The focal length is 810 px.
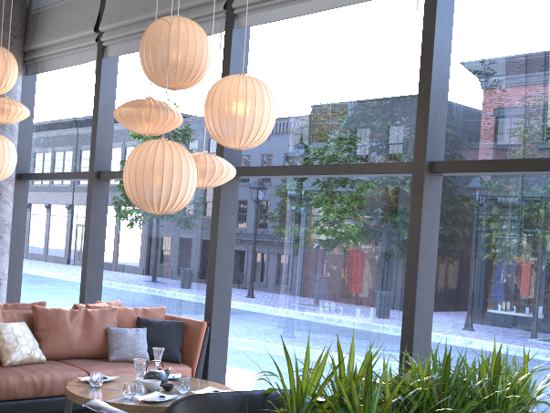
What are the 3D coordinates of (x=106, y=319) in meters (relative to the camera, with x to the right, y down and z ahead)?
(-1.37, 0.92, 6.54)

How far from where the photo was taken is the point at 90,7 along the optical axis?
8564 millimetres

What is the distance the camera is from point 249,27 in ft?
22.8

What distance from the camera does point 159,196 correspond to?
4.95 meters

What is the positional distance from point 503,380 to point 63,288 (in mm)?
25627

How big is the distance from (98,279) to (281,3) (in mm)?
3549

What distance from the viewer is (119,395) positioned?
495 cm

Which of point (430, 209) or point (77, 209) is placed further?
point (77, 209)

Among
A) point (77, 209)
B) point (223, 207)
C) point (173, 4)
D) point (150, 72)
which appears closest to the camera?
point (150, 72)

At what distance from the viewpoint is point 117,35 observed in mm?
8091

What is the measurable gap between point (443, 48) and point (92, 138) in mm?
4220

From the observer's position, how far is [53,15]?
916cm

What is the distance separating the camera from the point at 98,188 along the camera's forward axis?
328 inches

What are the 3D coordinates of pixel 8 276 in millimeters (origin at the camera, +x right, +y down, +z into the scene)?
(-3162, 835, 9565)

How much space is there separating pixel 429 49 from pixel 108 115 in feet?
13.5

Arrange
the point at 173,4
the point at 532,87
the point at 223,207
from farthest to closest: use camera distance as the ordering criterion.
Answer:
the point at 532,87
the point at 173,4
the point at 223,207

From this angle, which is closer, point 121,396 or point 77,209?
point 121,396

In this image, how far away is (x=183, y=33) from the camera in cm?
518

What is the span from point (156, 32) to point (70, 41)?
13.1 ft

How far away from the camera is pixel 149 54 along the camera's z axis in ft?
17.1

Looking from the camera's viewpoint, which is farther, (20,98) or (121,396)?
(20,98)

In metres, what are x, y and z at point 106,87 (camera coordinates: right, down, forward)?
(-1.73, -1.23, 8.36)

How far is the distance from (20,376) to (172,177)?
6.16ft
